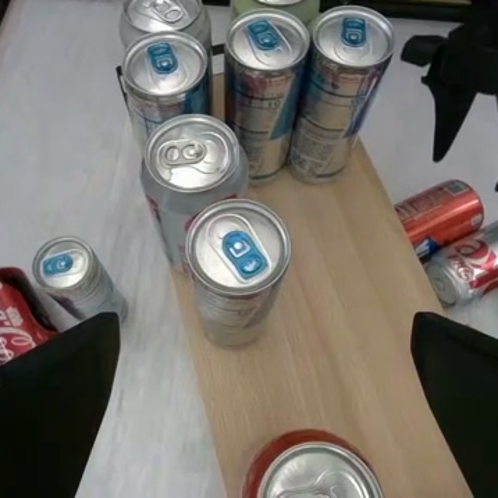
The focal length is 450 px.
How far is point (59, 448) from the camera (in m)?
0.078
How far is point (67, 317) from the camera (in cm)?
49.5
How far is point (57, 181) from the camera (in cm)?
56.2
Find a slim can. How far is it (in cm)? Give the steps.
Position in the image: (238, 235)
Endpoints: (190, 275), (286, 269)
Apparent span = √((286 − 190)² + (275 − 269)²) = 96 px
Actual span ≈ 4.7 cm
Distance = focal length × actual span ÷ apparent span = 450 × 4.7 ÷ 96 = 22.0 cm
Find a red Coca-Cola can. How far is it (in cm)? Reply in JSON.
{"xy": [3, 303], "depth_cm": 43.3}
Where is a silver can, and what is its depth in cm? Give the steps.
Position in the image: (352, 36)
Endpoints: (303, 89), (372, 101)
Apparent span = √((372 − 303)² + (101 − 89)²) = 70 px
Actual span ≈ 4.6 cm
Distance = focal length × actual span ÷ apparent span = 450 × 4.6 ÷ 70 = 29.6 cm
